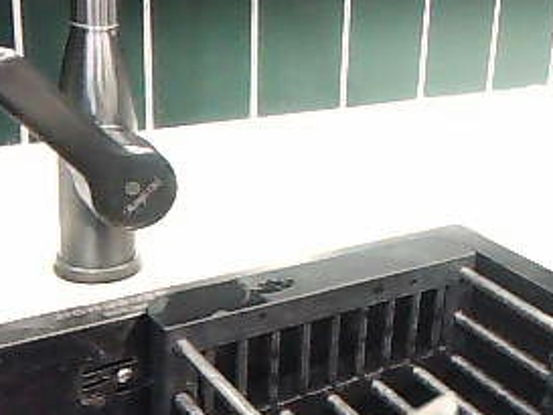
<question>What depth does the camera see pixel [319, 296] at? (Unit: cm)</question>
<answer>52.4</answer>
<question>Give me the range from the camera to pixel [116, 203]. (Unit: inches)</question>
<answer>18.5</answer>
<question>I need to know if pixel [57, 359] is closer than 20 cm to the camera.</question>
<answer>no</answer>
